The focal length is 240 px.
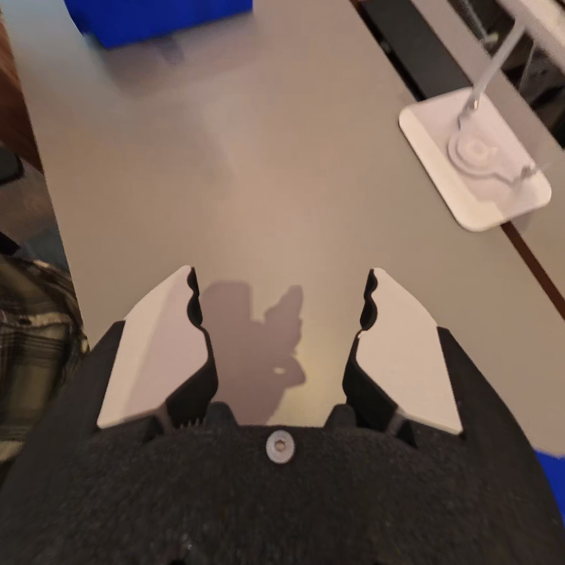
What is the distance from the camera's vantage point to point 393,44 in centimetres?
42.2

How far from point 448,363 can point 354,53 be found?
550 mm

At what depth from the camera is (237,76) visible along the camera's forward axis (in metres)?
0.39

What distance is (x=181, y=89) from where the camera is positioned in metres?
0.38

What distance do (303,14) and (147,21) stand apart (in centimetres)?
26.8

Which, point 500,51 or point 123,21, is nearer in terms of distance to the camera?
point 500,51

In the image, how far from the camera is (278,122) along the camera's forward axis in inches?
14.83

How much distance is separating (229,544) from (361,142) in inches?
17.60

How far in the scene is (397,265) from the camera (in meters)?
0.33

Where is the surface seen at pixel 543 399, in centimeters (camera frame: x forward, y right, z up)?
(29.6, 32.6, -14.6)

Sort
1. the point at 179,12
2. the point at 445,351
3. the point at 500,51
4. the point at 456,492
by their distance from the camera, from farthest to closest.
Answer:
the point at 179,12 → the point at 500,51 → the point at 445,351 → the point at 456,492

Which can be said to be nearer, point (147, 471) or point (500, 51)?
point (147, 471)

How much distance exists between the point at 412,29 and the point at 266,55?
10.80 inches

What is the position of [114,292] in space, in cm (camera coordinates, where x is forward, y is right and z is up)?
(30.7, -21.6, -1.4)

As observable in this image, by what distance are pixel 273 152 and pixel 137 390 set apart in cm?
37.7

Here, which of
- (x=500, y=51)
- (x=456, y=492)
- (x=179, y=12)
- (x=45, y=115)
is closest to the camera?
(x=456, y=492)

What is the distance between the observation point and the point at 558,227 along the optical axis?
353mm

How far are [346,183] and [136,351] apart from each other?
0.36m

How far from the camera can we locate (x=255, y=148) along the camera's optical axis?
36.4 cm

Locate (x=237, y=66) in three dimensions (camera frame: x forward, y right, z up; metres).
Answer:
(0.398, -0.076, 0.361)

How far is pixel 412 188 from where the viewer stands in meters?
0.36

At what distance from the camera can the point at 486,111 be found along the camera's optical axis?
392mm

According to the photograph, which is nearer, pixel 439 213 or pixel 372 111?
pixel 439 213
